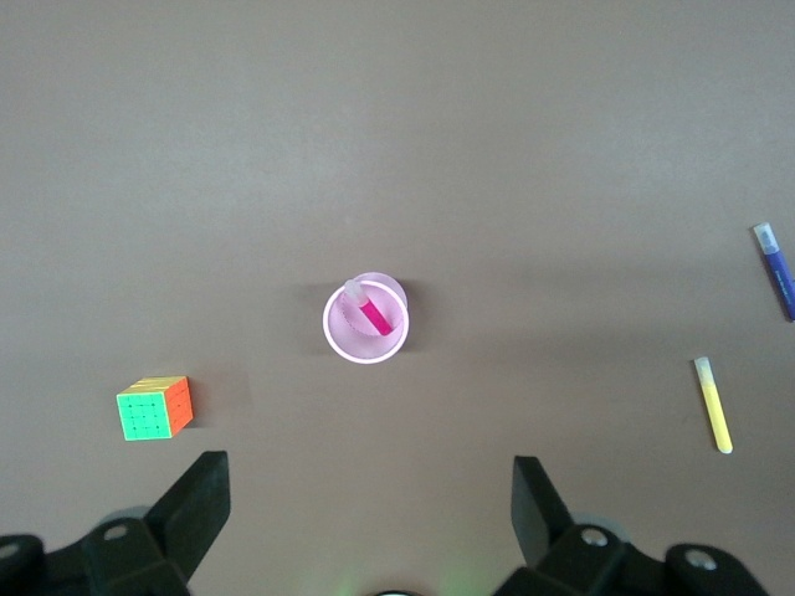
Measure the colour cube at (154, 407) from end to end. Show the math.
Actual span ≈ 8.0 cm
Endpoints: (151, 377), (158, 439)
Span in pixels = √((158 − 151)² + (439 − 377)²) = 62 px
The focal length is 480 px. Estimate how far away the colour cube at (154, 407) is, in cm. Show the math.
Depth = focal length × actual span ÷ span in pixels = 480 × 8.0 ÷ 62 = 61.9 cm
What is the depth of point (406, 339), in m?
0.608
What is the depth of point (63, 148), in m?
0.581
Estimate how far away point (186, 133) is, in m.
0.572
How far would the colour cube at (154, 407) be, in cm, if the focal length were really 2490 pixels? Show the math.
Depth = focal length × actual span ÷ span in pixels = 2490 × 8.0 ÷ 62 = 321.3 cm
